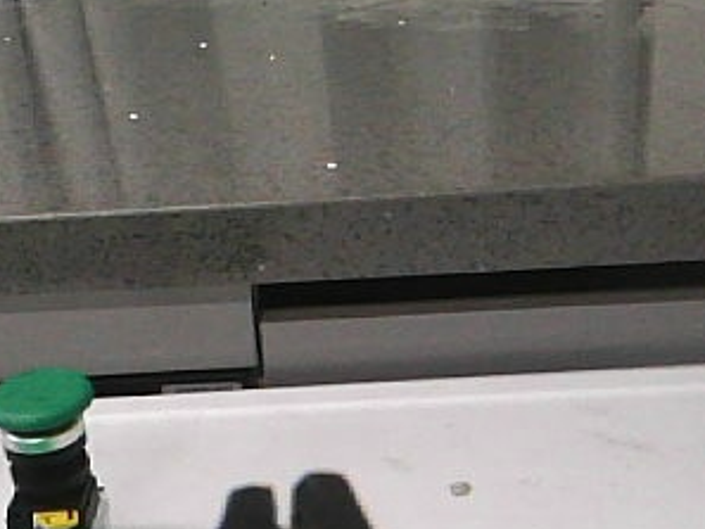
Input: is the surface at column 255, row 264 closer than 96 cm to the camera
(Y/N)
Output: Y
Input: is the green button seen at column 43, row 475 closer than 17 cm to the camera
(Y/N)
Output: N
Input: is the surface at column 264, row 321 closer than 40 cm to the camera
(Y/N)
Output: N
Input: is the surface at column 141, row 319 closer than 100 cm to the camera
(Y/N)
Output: Y
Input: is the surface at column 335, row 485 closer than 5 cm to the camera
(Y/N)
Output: N
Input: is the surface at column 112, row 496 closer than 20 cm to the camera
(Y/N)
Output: N
